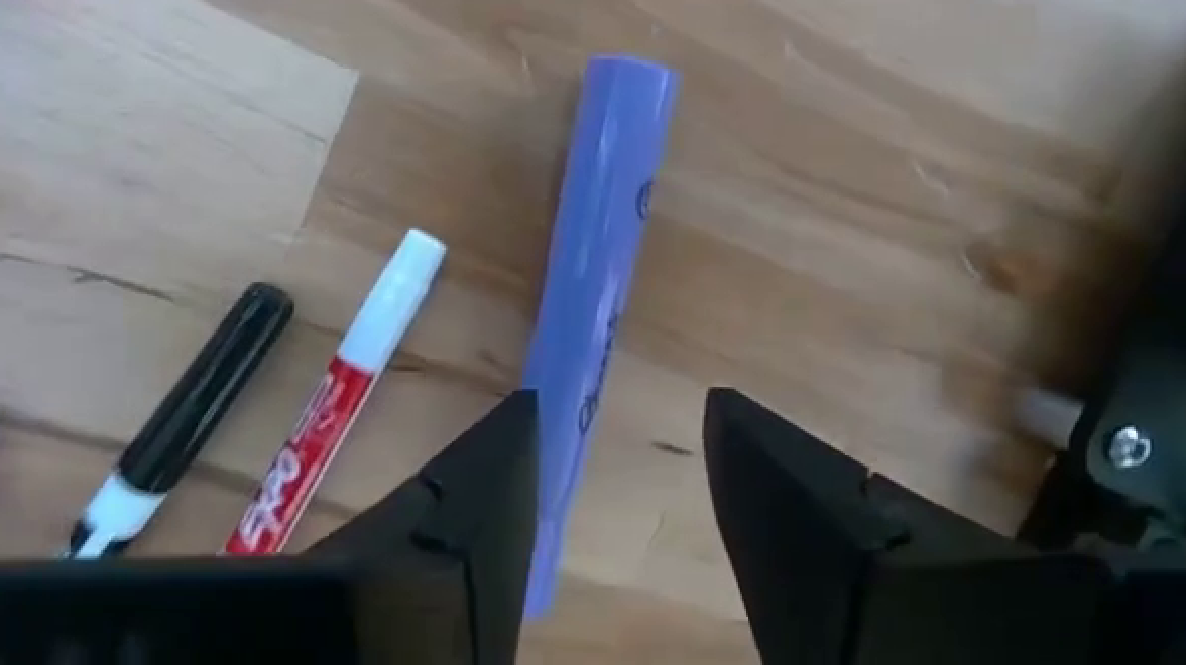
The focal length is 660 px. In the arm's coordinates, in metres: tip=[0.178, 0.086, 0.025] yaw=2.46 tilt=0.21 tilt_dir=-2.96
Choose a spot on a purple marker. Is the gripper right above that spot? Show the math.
Purple marker: pixel (628, 83)
Where the gripper would land: (603, 377)
Gap right in the image ≈ 0.004 m
Gap up in the image ≈ 0.056 m
Image right, in the arm's axes = (cos(yaw), sin(yaw)) = (cos(2.46), sin(2.46)) = (-0.777, 0.630)
Image up, in the arm's axes = (-sin(yaw), cos(yaw)) = (-0.630, -0.777)
Move = gap right * image right + gap up * image up = 0.004 * (-0.777, 0.630) + 0.056 * (-0.630, -0.777) = (-0.038, -0.041) m
Target = tip + move = (0.178, 0.086) + (-0.038, -0.041) = (0.140, 0.045) m
Length of the move = sqrt((-0.038)^2 + (-0.041)^2) = 0.056 m
Lined up (within 0.02 m)? 0.056 >= 0.02, so no
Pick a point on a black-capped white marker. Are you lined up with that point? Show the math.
Black-capped white marker: pixel (158, 456)
Where the gripper would land: (603, 377)
Gap right in the image ≈ -0.088 m
Gap up in the image ≈ -0.014 m
Image right, in the arm's axes = (cos(yaw), sin(yaw)) = (cos(2.46), sin(2.46)) = (-0.777, 0.630)
Image up, in the arm's axes = (-sin(yaw), cos(yaw)) = (-0.630, -0.777)
Move = gap right * image right + gap up * image up = -0.088 * (-0.777, 0.630) + (-0.014) * (-0.630, -0.777) = (0.077, -0.045) m
Target = tip + move = (0.178, 0.086) + (0.077, -0.045) = (0.255, 0.041) m
Length of the move = sqrt(0.077^2 + (-0.045)^2) = 0.089 m
Lined up (within 0.02 m)? 0.089 >= 0.02, so no
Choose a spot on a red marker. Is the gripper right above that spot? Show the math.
Red marker: pixel (396, 299)
Where the gripper would land: (603, 377)
Gap right in the image ≈ -0.040 m
Gap up in the image ≈ 0.015 m
Image right, in the arm's axes = (cos(yaw), sin(yaw)) = (cos(2.46), sin(2.46)) = (-0.777, 0.630)
Image up, in the arm's axes = (-sin(yaw), cos(yaw)) = (-0.630, -0.777)
Move = gap right * image right + gap up * image up = -0.040 * (-0.777, 0.630) + 0.015 * (-0.630, -0.777) = (0.022, -0.037) m
Target = tip + move = (0.178, 0.086) + (0.022, -0.037) = (0.200, 0.049) m
Length of the move = sqrt(0.022^2 + (-0.037)^2) = 0.043 m
Lined up (within 0.02 m)? 0.043 >= 0.02, so no
